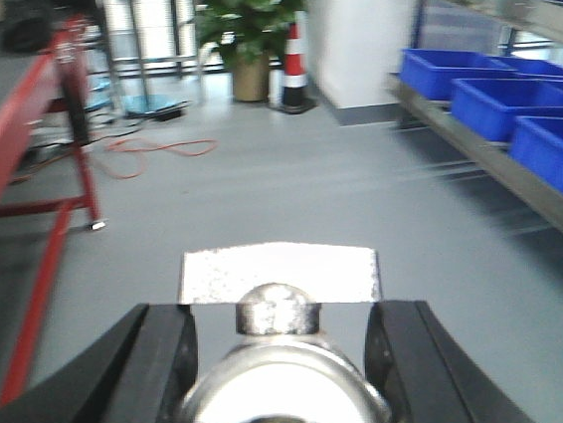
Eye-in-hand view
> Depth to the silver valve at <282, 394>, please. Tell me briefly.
The silver valve at <282, 394> sits 0.10 m from the camera.
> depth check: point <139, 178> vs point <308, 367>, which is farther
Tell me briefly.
As for point <139, 178> and point <308, 367>, the farther away is point <139, 178>.
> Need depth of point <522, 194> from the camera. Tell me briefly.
The camera is separated from point <522, 194> by 1.76 m.
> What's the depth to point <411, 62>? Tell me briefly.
Measured from the camera, point <411, 62> is 2.41 m away.
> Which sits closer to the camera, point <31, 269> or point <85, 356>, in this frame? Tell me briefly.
For point <31, 269> versus point <85, 356>, closer to the camera is point <85, 356>.
